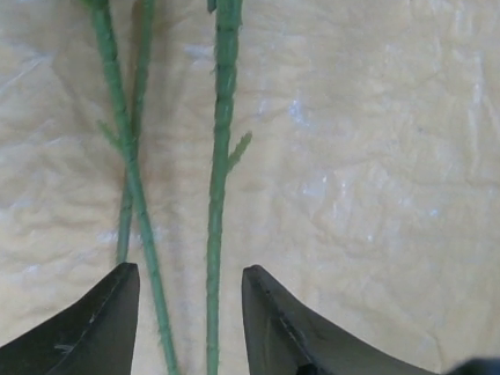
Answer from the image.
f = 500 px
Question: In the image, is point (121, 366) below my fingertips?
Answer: Yes.

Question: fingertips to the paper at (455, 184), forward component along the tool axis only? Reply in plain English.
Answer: Moving straight along its axis, the tool tip reaches the level of the paper after 6.6 centimeters.

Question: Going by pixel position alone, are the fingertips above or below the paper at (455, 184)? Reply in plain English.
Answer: In the image, the fingertips are below the paper at (455, 184).

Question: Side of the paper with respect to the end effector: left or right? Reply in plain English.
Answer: The paper is positioned to the gripper's right.

